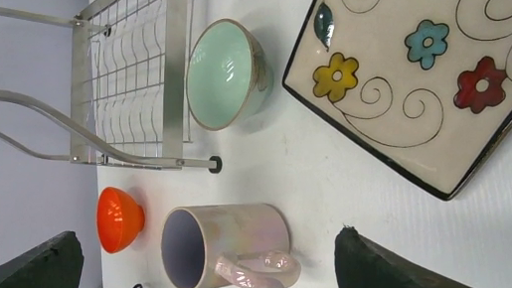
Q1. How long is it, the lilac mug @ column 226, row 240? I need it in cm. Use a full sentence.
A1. Tip to tip, the lilac mug @ column 226, row 240 measures about 13.7 centimetres.

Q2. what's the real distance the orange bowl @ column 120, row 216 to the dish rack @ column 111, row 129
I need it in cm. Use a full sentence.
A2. The estimated distance from the dish rack @ column 111, row 129 to the orange bowl @ column 120, row 216 is 15.7 centimetres.

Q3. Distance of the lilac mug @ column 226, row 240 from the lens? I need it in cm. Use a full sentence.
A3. The z-distance from the camera to the lilac mug @ column 226, row 240 is 40.9 centimetres.

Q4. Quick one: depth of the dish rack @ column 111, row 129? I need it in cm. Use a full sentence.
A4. From the lens, the dish rack @ column 111, row 129 is about 76.7 centimetres away.

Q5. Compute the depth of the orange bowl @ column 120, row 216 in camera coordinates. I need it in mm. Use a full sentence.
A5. The z-distance from the camera to the orange bowl @ column 120, row 216 is 738 millimetres.

